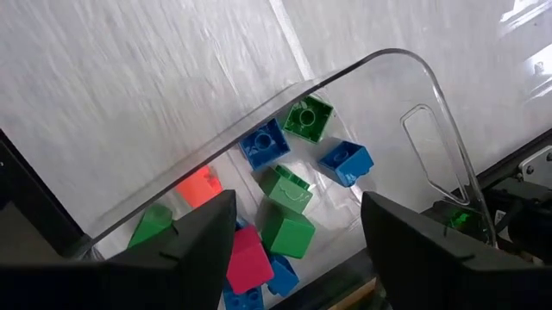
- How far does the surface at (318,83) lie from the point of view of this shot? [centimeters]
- 24.1 centimeters from the camera.
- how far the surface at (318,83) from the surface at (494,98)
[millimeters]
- It's about 211 millimeters.
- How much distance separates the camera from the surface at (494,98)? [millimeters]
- It's 302 millimeters away.
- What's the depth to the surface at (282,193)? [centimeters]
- I'd estimate 22.4 centimeters.
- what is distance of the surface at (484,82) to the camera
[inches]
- Maybe 11.6 inches.
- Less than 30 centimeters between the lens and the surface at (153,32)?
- yes
